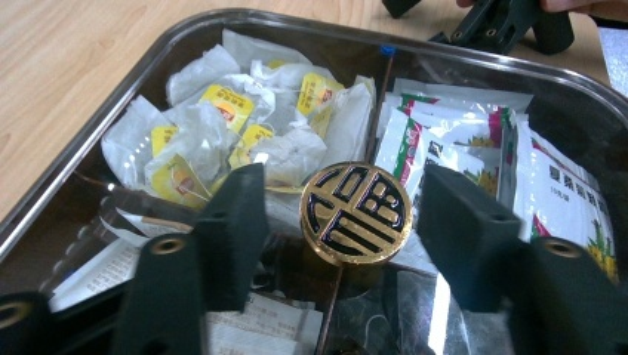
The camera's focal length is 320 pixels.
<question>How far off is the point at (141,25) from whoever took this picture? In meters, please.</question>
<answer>0.284 meters</answer>
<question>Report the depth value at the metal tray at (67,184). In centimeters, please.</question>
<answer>13.7 centimeters</answer>
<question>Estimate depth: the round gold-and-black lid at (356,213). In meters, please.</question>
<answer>0.093 meters</answer>
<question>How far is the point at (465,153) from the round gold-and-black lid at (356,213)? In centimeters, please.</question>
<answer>10.1 centimeters</answer>
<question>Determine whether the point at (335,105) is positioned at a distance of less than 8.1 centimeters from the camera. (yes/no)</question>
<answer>No</answer>
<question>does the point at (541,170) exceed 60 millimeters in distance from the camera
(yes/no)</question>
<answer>Yes</answer>
